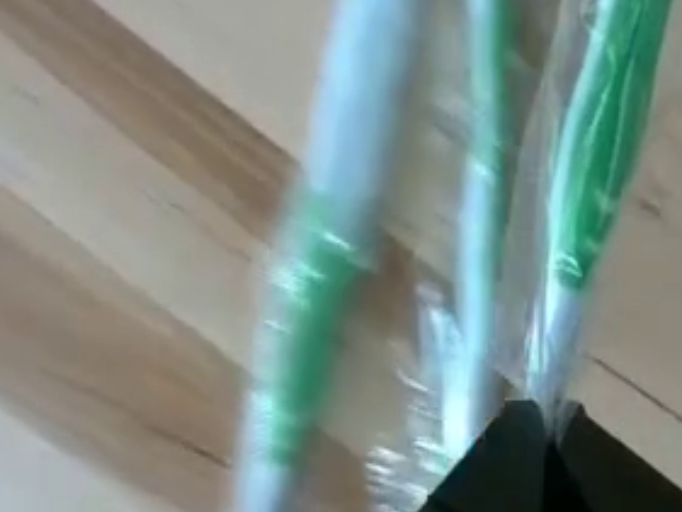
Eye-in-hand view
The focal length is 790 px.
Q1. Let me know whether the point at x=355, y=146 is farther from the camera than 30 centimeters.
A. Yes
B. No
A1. B

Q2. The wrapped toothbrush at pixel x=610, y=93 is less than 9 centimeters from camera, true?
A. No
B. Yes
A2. A

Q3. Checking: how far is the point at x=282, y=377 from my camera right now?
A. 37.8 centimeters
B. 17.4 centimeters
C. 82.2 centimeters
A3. B

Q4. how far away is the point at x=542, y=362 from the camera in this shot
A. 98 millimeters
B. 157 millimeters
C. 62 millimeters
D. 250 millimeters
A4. B

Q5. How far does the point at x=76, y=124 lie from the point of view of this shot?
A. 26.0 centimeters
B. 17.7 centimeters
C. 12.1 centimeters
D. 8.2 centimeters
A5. B

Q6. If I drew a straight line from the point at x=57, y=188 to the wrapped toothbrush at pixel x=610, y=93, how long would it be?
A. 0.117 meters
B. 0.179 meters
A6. A

